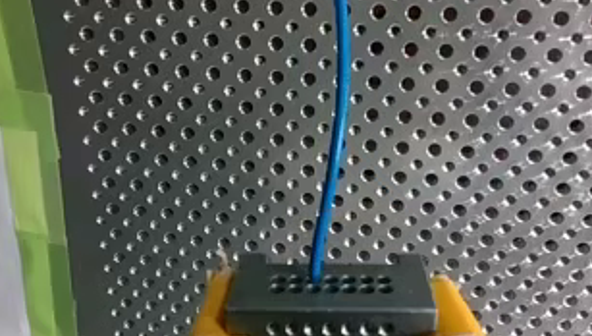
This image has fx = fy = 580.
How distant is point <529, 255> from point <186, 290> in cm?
24.7
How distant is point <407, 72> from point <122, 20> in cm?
17.7
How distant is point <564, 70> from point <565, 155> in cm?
5.5
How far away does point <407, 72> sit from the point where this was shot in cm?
34.7
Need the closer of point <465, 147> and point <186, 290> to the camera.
point <465, 147>
